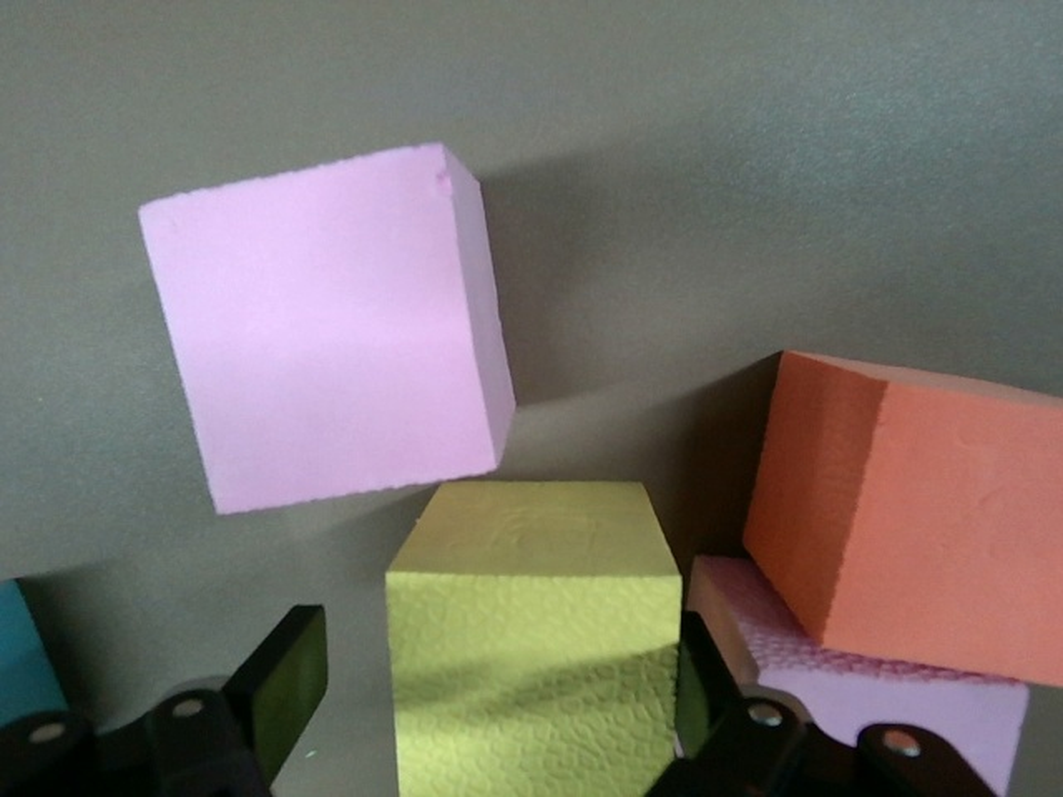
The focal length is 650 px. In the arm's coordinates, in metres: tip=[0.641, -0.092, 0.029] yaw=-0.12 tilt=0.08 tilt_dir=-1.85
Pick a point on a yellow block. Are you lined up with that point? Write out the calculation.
Yellow block: at (535, 638)
Going straight down, the gripper lands at: (496, 649)
Gap right in the picture ≈ 0.011 m
Gap up in the picture ≈ 0.020 m
Picture right, in the arm's axes = (cos(yaw), sin(yaw)) = (cos(-0.12), sin(-0.12)) = (0.993, -0.120)
Picture up, in the arm's axes = (-sin(yaw), cos(yaw)) = (0.120, 0.993)
Move = gap right × picture right + gap up × picture up = 0.011 × (0.993, -0.120) + 0.020 × (0.120, 0.993) = (0.013, 0.019) m
Goal = tip + move = (0.641, -0.092) + (0.013, 0.019) = (0.654, -0.073) m
Distance to move = √(0.013² + 0.019²) = 0.023 m
Lined up (within 0.02 m)? 0.023 ≥ 0.02, so no
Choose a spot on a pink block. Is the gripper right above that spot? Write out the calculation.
Pink block: at (324, 324)
Going straight down, the gripper lands at: (496, 649)
Gap right in the picture ≈ -0.028 m
Gap up in the picture ≈ 0.083 m
Picture right, in the arm's axes = (cos(yaw), sin(yaw)) = (cos(-0.12), sin(-0.12)) = (0.993, -0.120)
Picture up, in the arm's axes = (-sin(yaw), cos(yaw)) = (0.120, 0.993)
Move = gap right × picture right + gap up × picture up = -0.028 × (0.993, -0.120) + 0.083 × (0.120, 0.993) = (-0.018, 0.086) m
Goal = tip + move = (0.641, -0.092) + (-0.018, 0.086) = (0.623, -0.006) m
Distance to move = √((-0.018)² + 0.086²) = 0.088 m
Lined up (within 0.02 m)? 0.088 ≥ 0.02, so no
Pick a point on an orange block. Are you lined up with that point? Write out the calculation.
Orange block: at (906, 517)
Going straight down, the gripper lands at: (496, 649)
Gap right in the picture ≈ 0.088 m
Gap up in the picture ≈ 0.043 m
Picture right, in the arm's axes = (cos(yaw), sin(yaw)) = (cos(-0.12), sin(-0.12)) = (0.993, -0.120)
Picture up, in the arm's axes = (-sin(yaw), cos(yaw)) = (0.120, 0.993)
Move = gap right × picture right + gap up × picture up = 0.088 × (0.993, -0.120) + 0.043 × (0.120, 0.993) = (0.093, 0.032) m
Goal = tip + move = (0.641, -0.092) + (0.093, 0.032) = (0.734, -0.060) m
Distance to move = √(0.093² + 0.032²) = 0.098 m
Lined up (within 0.02 m)? 0.098 ≥ 0.02, so no
